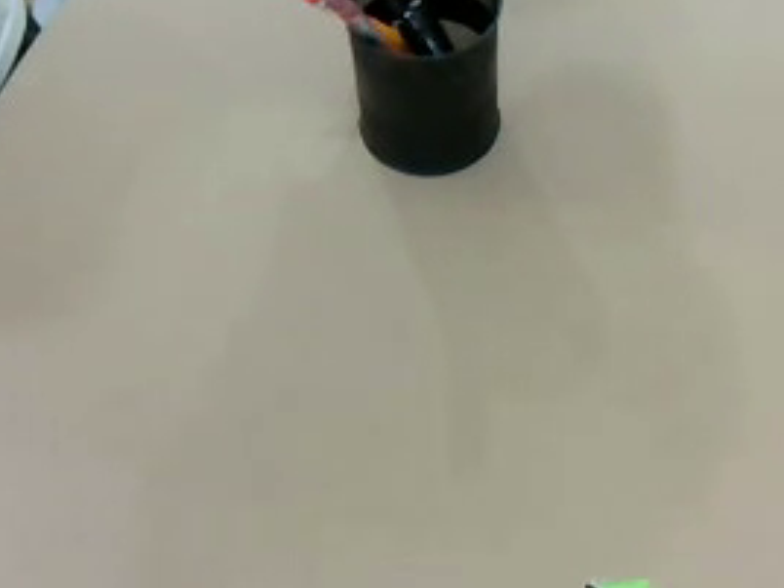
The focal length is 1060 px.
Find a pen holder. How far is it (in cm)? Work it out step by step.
Position in the image: (428, 106)
Endpoints: (354, 58), (495, 61)
Apparent size = √((495 - 354)² + (61 - 58)²) = 141 px
True size ≈ 7.3 cm
Depth = focal length · true size / apparent size = 1060 · 7.3 / 141 = 54.9 cm
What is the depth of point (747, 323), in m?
0.521
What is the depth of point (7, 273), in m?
0.608
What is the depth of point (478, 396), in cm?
52.7
